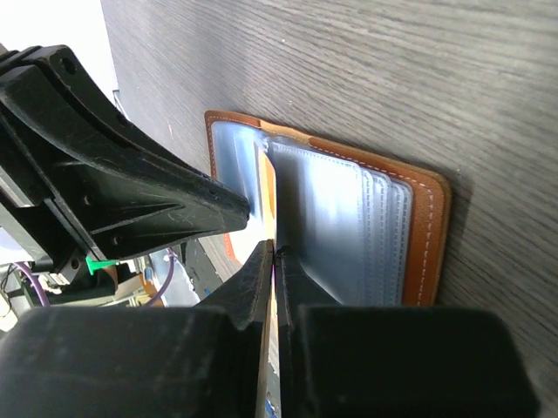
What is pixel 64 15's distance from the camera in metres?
0.521

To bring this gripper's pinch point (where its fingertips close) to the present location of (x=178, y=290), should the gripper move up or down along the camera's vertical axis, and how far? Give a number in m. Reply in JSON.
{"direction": "down", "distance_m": 0.121}

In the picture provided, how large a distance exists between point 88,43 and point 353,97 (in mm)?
611

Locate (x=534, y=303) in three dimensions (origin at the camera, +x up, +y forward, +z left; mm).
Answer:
(-22, 77, -58)

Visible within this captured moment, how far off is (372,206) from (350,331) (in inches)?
3.06

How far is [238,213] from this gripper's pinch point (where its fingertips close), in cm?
4.1

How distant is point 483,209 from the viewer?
8.1 centimetres

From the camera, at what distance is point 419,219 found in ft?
0.306

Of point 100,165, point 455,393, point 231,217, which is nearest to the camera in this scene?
point 455,393

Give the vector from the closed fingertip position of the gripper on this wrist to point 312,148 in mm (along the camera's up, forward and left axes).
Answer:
(41, -22, -15)

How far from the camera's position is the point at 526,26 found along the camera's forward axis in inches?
2.52

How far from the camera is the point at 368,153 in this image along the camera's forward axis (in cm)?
10.6

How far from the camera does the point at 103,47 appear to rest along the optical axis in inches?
22.48

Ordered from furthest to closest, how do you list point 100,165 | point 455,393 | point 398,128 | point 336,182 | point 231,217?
point 231,217 → point 100,165 → point 336,182 → point 398,128 → point 455,393

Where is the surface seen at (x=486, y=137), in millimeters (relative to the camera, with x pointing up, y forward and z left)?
(16, 76, -46)

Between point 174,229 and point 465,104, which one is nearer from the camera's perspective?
point 465,104

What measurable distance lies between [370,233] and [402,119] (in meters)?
0.037

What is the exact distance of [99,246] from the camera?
0.177 metres

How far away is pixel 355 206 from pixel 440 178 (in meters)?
0.032

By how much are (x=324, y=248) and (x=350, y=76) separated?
0.065 m

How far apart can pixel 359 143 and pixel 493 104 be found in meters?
0.044

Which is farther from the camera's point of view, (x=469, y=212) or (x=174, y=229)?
(x=174, y=229)

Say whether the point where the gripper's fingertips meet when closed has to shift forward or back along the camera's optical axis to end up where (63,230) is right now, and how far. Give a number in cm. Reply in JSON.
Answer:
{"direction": "forward", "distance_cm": 2.2}

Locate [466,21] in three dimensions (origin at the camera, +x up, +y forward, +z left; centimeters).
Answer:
(4.0, 7.3, -4.0)

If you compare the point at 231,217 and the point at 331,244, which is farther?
the point at 231,217

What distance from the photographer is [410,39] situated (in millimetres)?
86

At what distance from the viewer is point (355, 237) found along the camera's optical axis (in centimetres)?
11.7
